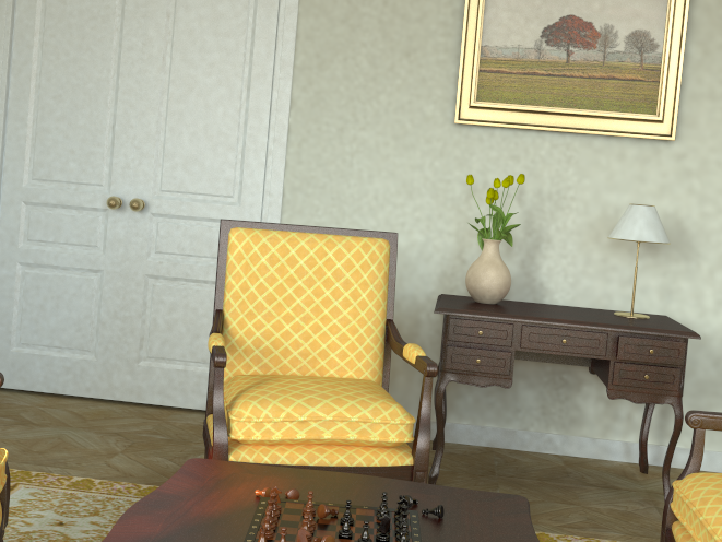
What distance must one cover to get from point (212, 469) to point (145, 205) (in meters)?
2.82

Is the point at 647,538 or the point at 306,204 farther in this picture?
the point at 306,204

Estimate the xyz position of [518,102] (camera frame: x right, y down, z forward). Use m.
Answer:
(0.79, -0.85, 4.82)

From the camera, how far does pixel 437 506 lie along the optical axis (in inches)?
89.4

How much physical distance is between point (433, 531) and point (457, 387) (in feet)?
9.21

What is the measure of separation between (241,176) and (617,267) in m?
1.97

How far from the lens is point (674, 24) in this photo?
15.4ft

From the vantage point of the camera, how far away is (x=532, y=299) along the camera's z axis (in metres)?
4.90

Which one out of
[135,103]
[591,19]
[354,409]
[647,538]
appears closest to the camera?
[354,409]

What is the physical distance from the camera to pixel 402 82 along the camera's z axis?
488cm

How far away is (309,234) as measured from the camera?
3549 mm

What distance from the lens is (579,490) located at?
14.2 feet

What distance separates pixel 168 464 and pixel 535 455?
183 cm

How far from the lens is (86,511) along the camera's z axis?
3513mm

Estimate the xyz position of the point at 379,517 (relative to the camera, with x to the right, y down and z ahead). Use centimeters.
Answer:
(4, 54, 216)

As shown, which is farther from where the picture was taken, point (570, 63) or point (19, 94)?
point (19, 94)

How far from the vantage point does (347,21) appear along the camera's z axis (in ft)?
16.0

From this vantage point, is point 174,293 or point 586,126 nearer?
point 586,126

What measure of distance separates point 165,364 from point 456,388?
153 cm

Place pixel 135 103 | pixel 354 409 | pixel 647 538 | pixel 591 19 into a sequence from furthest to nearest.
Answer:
pixel 135 103 → pixel 591 19 → pixel 647 538 → pixel 354 409

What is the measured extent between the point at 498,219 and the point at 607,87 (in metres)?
0.95

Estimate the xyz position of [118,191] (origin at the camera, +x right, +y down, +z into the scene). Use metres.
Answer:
(-1.28, -0.42, 5.09)

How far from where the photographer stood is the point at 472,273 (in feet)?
14.6
